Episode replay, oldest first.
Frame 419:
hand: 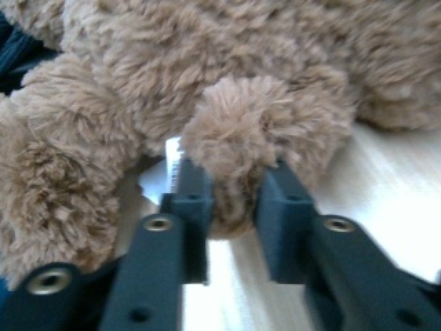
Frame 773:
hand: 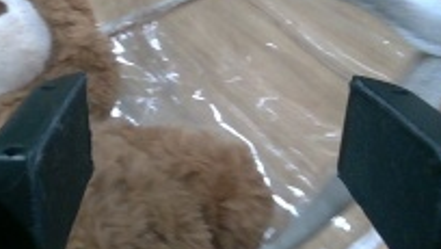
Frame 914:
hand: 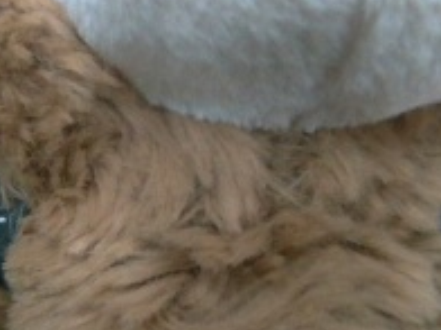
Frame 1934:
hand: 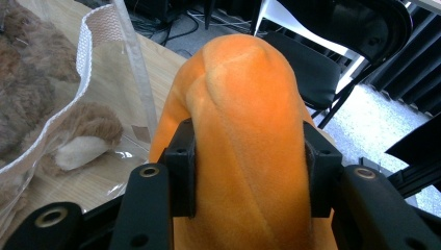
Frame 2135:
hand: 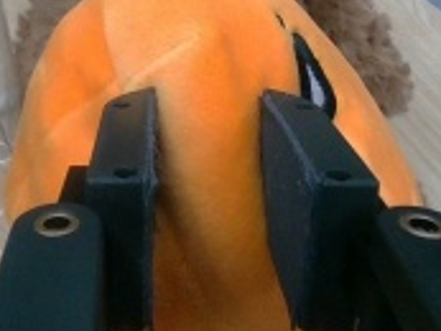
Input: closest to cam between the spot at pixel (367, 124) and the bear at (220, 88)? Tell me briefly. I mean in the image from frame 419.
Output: The bear at (220, 88) is in front.
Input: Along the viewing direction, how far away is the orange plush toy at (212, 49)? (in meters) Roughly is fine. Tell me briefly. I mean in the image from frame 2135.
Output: Roughly 0.11 m from the viewpoint.
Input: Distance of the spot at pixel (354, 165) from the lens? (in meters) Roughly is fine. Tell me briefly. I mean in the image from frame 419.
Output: 0.17 m.
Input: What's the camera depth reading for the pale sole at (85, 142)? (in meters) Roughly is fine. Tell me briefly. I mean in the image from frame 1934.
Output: It's about 0.21 m away.
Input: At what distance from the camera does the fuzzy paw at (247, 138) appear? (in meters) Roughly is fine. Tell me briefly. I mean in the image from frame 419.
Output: 0.09 m, roughly.
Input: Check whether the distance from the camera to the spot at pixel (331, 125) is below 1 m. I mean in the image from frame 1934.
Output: no
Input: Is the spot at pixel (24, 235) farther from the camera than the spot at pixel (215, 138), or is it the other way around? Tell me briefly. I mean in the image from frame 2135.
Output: Probably the spot at pixel (215, 138).
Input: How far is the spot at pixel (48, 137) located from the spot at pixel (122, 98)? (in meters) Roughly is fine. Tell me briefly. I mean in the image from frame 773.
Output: Straight line: 0.26 m.
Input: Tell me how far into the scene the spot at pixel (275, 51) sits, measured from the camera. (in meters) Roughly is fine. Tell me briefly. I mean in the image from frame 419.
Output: The camera is 0.12 m from the spot at pixel (275, 51).
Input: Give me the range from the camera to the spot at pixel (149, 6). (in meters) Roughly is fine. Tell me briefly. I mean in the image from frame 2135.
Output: That's 0.12 m.
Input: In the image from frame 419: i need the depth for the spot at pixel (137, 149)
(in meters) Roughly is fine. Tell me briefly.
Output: The camera is 0.14 m from the spot at pixel (137, 149).
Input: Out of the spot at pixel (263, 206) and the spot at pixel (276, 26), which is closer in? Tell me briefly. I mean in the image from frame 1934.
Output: The spot at pixel (263, 206) is nearer.
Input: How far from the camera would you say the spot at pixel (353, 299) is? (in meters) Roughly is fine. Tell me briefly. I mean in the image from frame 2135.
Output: Roughly 0.08 m from the viewpoint.
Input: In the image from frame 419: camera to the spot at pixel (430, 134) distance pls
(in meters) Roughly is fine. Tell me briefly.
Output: It's roughly 0.18 m from the lens.
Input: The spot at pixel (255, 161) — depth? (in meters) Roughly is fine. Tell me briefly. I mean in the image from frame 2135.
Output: Estimated at 0.11 m.
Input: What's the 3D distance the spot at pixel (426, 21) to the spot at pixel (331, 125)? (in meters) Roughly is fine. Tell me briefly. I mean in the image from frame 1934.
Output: Best guess: 0.88 m.
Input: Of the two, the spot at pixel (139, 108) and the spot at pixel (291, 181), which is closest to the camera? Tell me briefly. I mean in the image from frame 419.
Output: Going with the spot at pixel (291, 181).
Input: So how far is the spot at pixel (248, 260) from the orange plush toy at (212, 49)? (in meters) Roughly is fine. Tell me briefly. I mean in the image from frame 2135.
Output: That's roughly 0.04 m.
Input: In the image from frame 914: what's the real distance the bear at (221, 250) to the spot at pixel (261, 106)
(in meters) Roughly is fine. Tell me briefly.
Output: About 0.02 m.
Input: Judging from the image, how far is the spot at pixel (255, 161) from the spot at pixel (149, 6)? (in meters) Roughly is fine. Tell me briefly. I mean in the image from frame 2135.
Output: Looks like 0.04 m.
